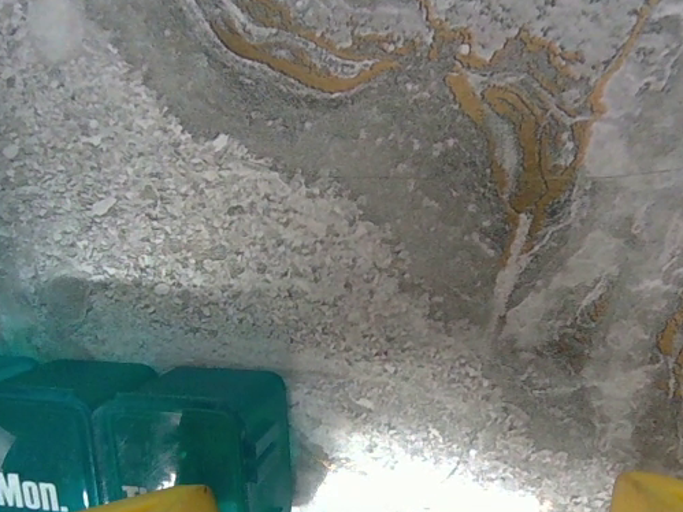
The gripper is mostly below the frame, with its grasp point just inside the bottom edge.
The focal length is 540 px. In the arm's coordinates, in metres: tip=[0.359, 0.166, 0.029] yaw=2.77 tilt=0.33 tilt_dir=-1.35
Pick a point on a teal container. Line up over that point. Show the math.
Teal container: at (201, 426)
Going straight down, the gripper lands at: (425, 460)
Offset right in the image ≈ -0.036 m
Offset up in the image ≈ 0.014 m
Image right, in the arm's axes = (cos(yaw), sin(yaw)) = (cos(2.77), sin(2.77)) = (-0.932, 0.363)
Image up, in the arm's axes = (-sin(yaw), cos(yaw)) = (-0.363, -0.932)
Move = offset right × image right + offset up × image up = -0.036 × (-0.932, 0.363) + 0.014 × (-0.363, -0.932) = (0.028, -0.026) m
Target = tip + move = (0.359, 0.166) + (0.028, -0.026) = (0.387, 0.140) m
Distance to move = √(0.028² + (-0.026)²) = 0.038 m
Lined up already (within 0.02 m)? 0.038 ≥ 0.02, so no
